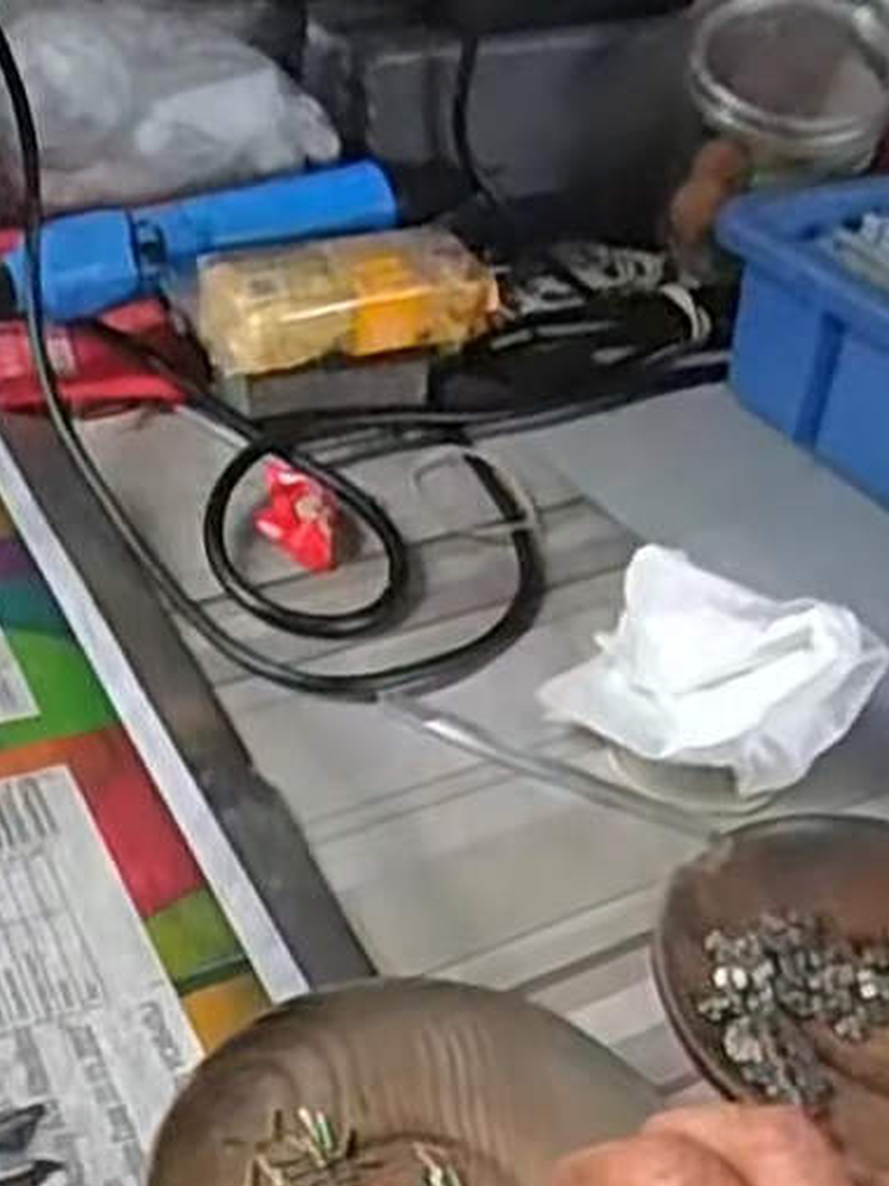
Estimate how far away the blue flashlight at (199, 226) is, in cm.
62.2
